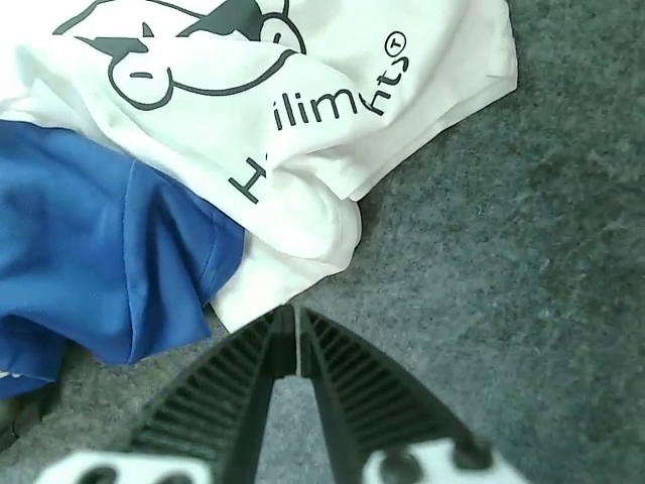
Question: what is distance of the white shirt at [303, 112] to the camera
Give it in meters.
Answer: It's 0.205 m away.

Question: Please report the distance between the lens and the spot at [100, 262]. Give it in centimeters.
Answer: 20.3 cm.

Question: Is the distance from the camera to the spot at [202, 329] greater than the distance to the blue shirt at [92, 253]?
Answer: Yes

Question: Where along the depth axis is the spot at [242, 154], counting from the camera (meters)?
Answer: The depth is 0.222 m.

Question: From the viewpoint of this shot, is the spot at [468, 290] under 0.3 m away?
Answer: Yes

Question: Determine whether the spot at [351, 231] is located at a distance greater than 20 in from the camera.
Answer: No

